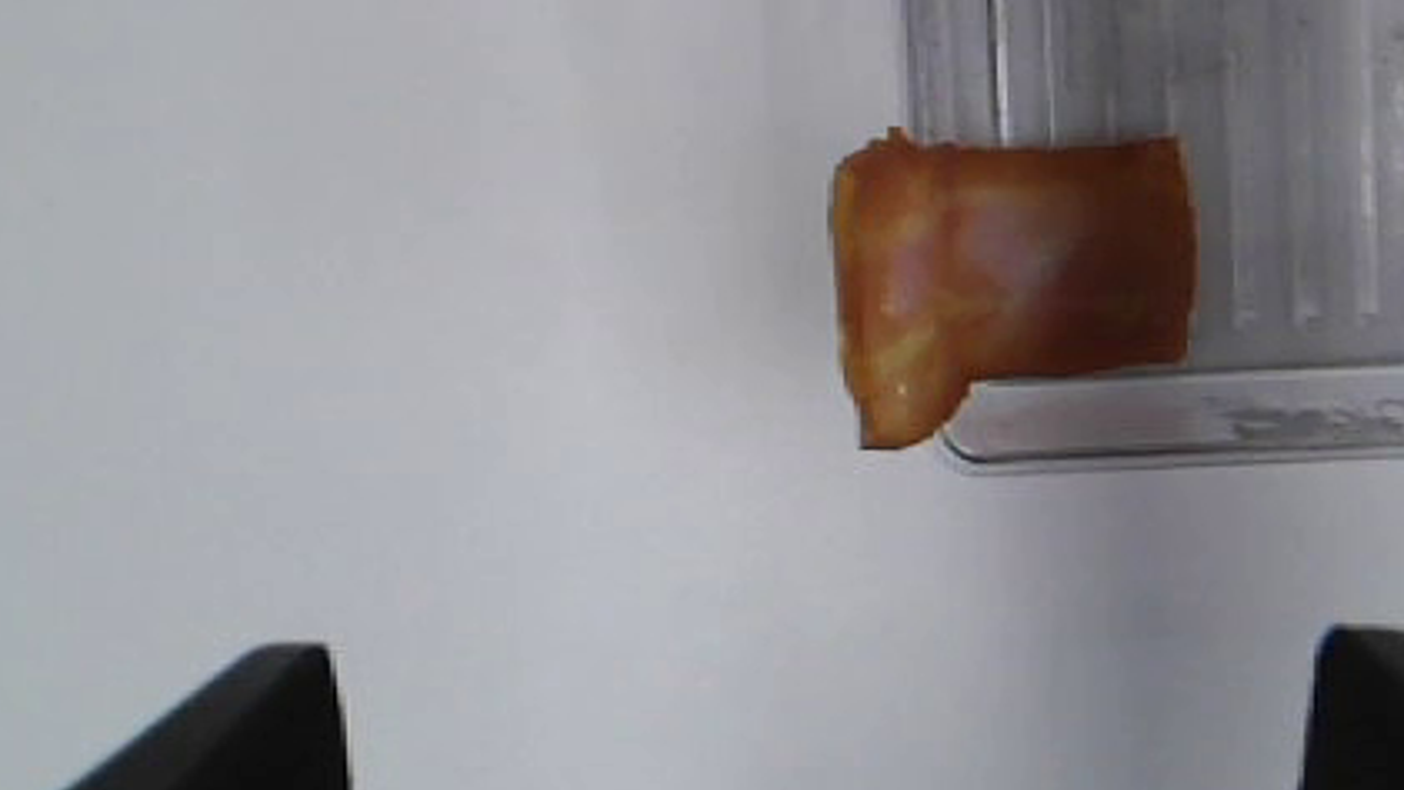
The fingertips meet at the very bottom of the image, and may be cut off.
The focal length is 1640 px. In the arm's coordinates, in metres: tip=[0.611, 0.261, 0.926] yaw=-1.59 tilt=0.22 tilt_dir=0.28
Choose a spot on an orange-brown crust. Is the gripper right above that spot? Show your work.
Orange-brown crust: pixel (985, 261)
Spot straight below the gripper: (857, 428)
Error right in the image ≈ 0.022 m
Error up in the image ≈ 0.015 m
Image right, in the arm's axes = (cos(yaw), sin(yaw)) = (cos(-1.59), sin(-1.59)) = (-0.019, -1.000)
Image up, in the arm's axes = (-sin(yaw), cos(yaw)) = (1.000, -0.019)
Move = error right · image right + error up · image up = 0.022 · (-0.019, -1.000) + 0.015 · (1.000, -0.019) = (0.015, -0.022) m
Target = tip + move = (0.611, 0.261) + (0.015, -0.022) = (0.626, 0.239) m
Length of the move = √(0.015² + (-0.022)²) = 0.027 m
Lined up (within 0.02 m)? 0.027 ≥ 0.02, so no
